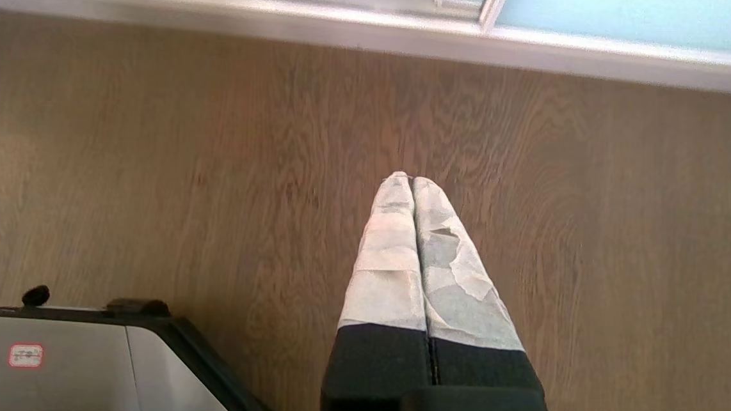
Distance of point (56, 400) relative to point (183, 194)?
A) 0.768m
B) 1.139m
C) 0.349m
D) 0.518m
C
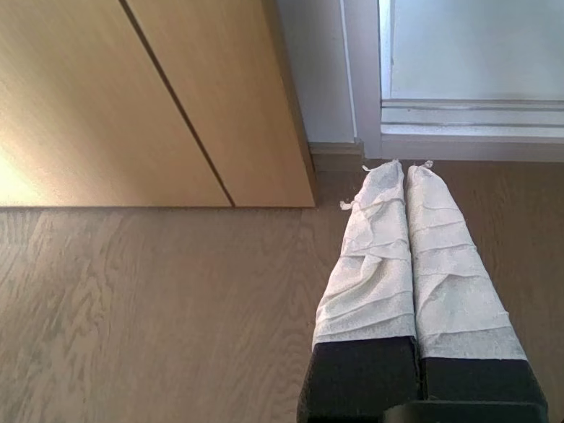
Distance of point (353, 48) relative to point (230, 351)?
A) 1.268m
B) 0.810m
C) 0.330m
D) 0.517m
D
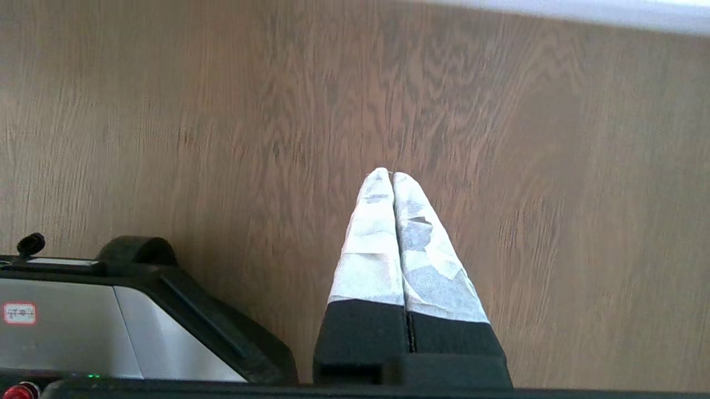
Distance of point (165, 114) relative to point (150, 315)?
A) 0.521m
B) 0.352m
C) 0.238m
B
